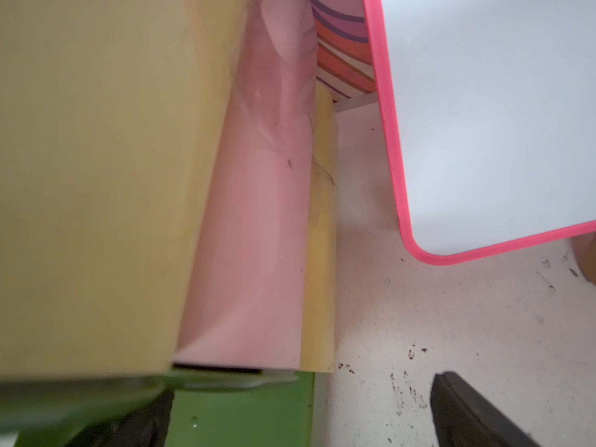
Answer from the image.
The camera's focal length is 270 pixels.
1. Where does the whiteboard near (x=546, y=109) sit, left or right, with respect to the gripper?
right
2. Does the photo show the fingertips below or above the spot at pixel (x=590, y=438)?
above
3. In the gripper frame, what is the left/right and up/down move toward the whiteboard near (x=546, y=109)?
right: 0.095 metres; up: 0.080 metres
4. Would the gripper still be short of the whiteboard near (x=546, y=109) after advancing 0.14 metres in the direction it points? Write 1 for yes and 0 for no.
0
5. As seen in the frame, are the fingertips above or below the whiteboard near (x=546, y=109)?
below
